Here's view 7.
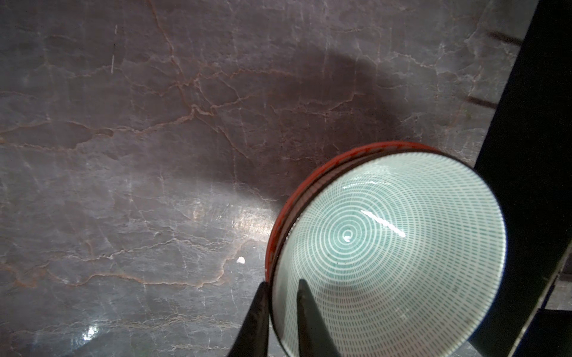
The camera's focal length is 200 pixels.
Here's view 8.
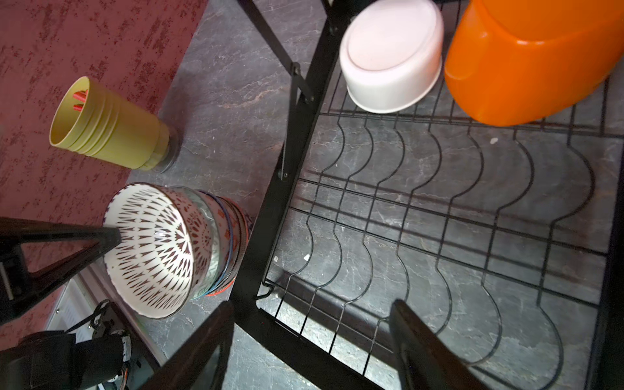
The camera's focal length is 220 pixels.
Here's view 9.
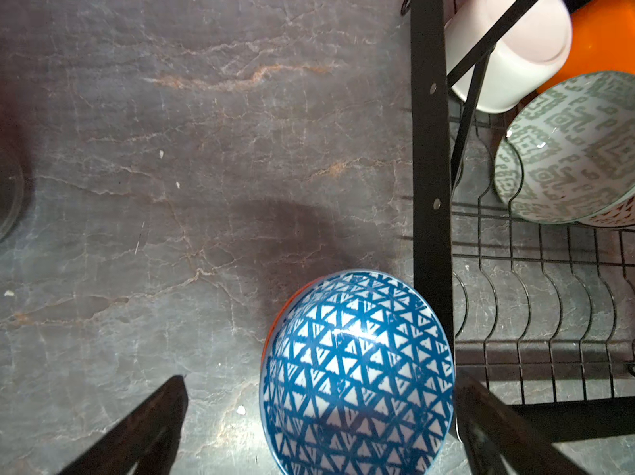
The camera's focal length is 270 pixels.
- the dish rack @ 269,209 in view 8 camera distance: 10.1 inches
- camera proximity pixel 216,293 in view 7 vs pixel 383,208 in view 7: pixel 383,208 in view 7
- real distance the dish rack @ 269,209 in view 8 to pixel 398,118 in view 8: 7.1 inches
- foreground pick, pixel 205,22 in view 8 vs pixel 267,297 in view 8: pixel 267,297 in view 8
